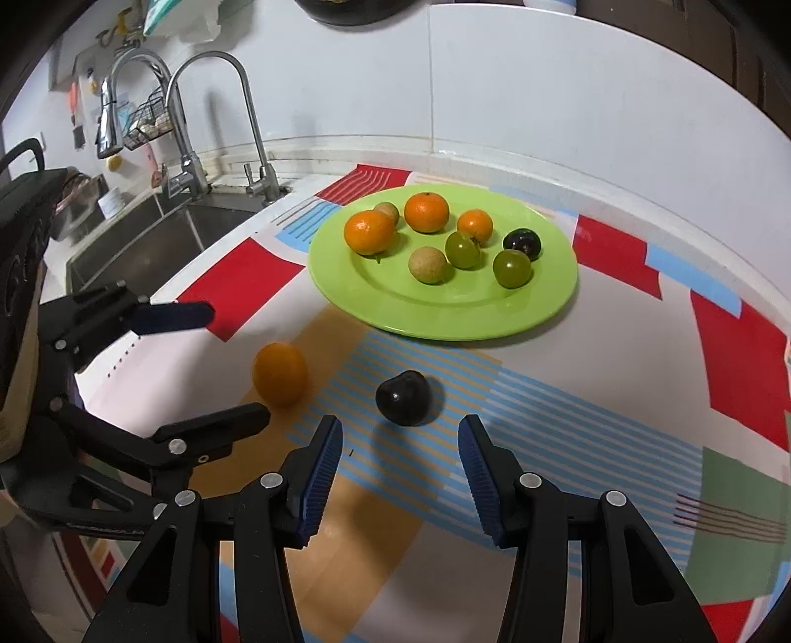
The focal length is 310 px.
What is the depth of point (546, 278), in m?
0.199
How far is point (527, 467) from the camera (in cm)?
13.3
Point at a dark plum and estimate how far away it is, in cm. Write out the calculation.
Position in the image: (403, 397)
Edge pixels: (381, 414), (431, 388)
Size in pixels = √((431 - 381)² + (414 - 388)²) = 56 px
Physical size ≈ 2.7 cm
Distance from the camera = focal length × physical size / size in pixels = 310 × 2.7 / 56 = 14.9 cm
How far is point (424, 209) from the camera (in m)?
0.241
